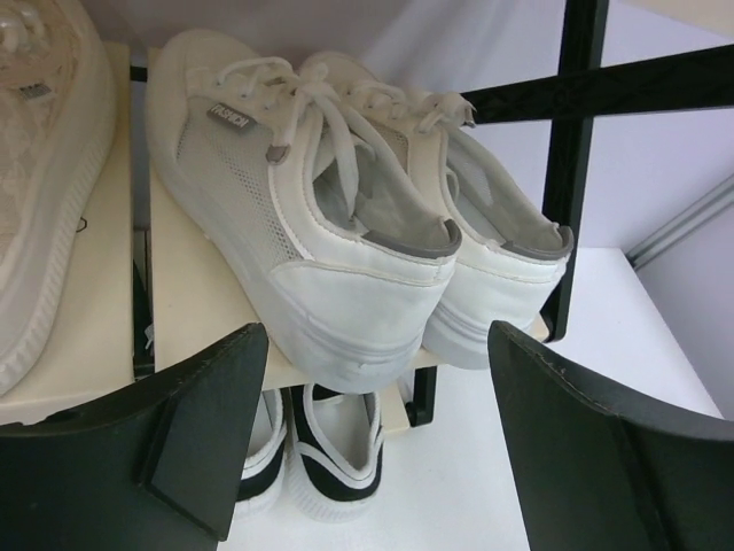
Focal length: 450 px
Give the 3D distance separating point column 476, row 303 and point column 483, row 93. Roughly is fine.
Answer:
About 200 millimetres
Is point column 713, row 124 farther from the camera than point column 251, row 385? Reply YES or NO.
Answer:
YES
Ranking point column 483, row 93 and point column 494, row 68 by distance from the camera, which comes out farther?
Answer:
Point column 494, row 68
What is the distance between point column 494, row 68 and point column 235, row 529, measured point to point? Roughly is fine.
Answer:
About 460 millimetres
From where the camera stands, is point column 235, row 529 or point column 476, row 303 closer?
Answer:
Point column 476, row 303
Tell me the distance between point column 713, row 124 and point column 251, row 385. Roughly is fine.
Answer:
About 675 millimetres
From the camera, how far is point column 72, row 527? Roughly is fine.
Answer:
About 61 millimetres
